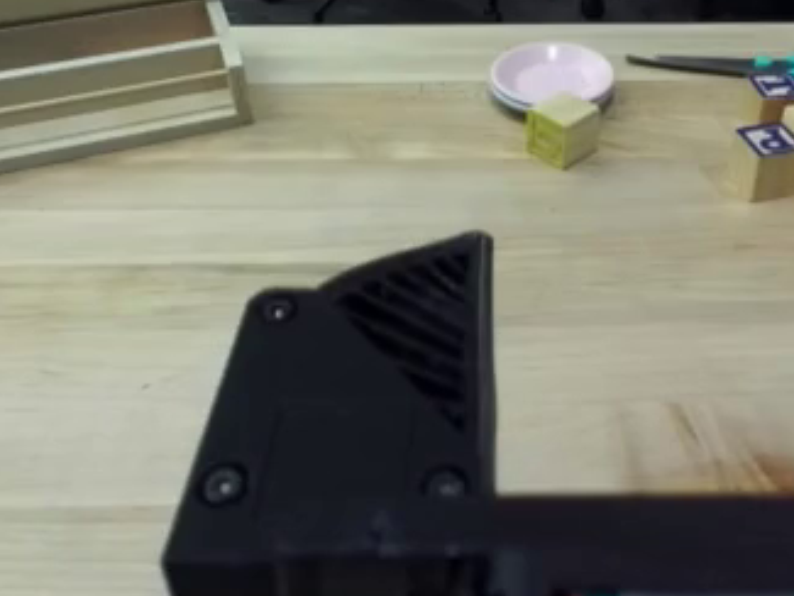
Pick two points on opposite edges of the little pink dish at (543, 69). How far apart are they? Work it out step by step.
Real size ≈ 7.8 cm
Edges: (491, 77), (611, 68)
Apparent size = √((611 - 491)² + (77 - 68)²) = 120 px
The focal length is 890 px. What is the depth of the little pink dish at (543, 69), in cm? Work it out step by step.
Depth = focal length × real size / apparent size = 890 × 7.8 / 120 = 57.9 cm
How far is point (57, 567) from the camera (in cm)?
31.6
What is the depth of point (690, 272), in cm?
44.2
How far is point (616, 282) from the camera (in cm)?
43.5
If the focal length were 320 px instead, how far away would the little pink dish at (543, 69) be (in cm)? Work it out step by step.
Depth = focal length × real size / apparent size = 320 × 7.8 / 120 = 20.8 cm
